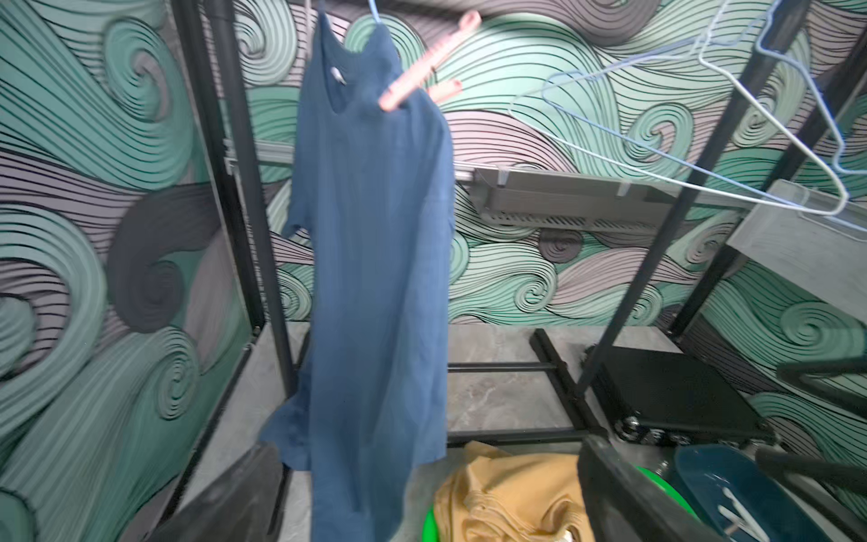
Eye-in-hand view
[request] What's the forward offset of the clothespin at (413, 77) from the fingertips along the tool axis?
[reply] 15.7 cm.
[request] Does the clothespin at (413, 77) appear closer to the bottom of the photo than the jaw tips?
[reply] No.
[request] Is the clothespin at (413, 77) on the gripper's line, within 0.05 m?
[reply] No.
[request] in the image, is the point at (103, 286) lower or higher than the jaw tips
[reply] Higher.
